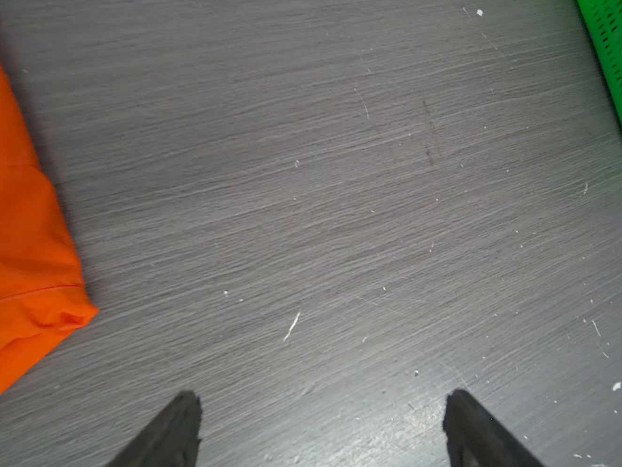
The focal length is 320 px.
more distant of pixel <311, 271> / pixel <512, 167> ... Pixel <512, 167>.
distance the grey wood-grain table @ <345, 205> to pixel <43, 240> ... 0.212 metres.
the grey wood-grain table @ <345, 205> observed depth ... 0.271 metres.
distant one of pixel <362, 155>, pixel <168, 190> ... Pixel <362, 155>.
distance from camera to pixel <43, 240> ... 0.205 metres.
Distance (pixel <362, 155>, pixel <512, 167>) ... 0.162 metres.
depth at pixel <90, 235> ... 0.228 metres.
